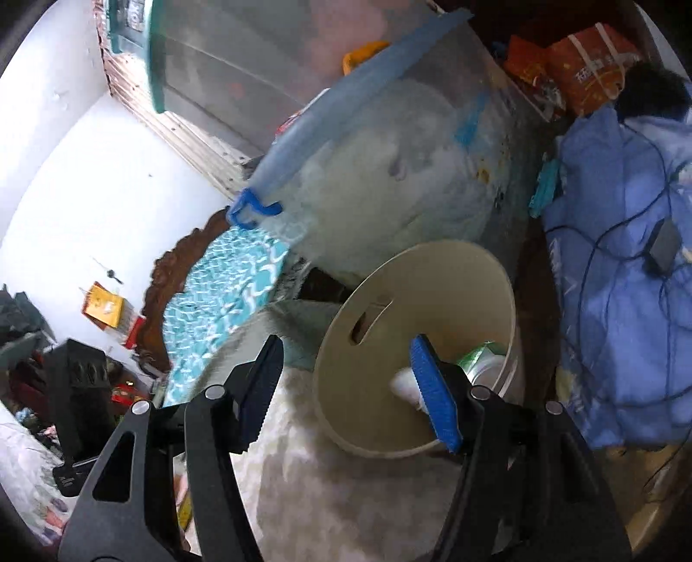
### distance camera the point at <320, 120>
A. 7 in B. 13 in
A

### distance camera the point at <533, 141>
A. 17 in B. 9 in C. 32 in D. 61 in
A

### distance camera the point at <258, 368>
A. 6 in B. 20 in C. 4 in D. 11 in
C

